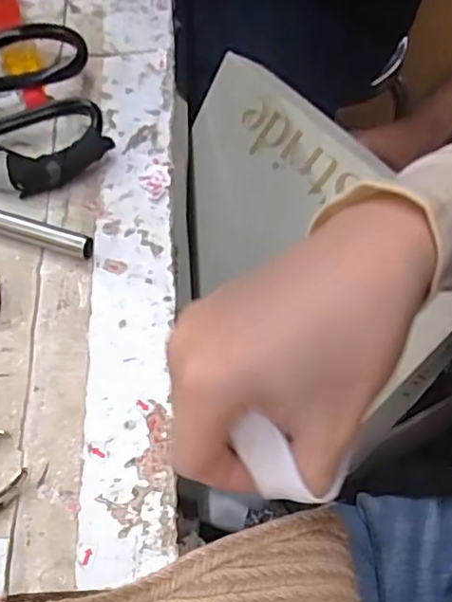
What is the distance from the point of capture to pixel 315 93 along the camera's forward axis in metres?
1.023

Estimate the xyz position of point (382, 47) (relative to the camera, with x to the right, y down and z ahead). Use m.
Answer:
(0.215, -0.332, 0.974)

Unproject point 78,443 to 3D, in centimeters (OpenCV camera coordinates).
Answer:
(-7.1, 6.9, 27.3)

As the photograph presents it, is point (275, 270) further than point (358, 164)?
No

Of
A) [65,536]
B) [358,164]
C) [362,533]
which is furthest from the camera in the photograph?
[358,164]

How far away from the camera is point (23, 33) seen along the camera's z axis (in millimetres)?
422

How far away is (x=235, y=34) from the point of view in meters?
0.902

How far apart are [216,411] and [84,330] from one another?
13.4 centimetres

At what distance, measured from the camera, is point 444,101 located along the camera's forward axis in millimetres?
632

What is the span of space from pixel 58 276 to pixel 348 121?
32.72 inches

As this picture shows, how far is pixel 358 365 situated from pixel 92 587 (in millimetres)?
144

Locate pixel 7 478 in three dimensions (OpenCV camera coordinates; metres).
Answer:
(-0.103, 0.083, 0.260)

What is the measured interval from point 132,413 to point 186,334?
8.4 centimetres

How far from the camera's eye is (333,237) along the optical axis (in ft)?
0.734

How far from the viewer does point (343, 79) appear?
1.006m

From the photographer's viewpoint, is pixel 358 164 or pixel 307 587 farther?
pixel 358 164

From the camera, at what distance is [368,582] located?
0.376 metres

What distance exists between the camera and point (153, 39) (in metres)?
0.457

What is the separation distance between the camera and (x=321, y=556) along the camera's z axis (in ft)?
0.749

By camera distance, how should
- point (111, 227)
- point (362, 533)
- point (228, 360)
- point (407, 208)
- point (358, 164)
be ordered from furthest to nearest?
point (358, 164) → point (362, 533) → point (111, 227) → point (407, 208) → point (228, 360)

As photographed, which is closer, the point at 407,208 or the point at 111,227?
the point at 407,208

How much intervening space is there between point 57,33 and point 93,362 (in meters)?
0.231

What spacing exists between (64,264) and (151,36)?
7.81 inches
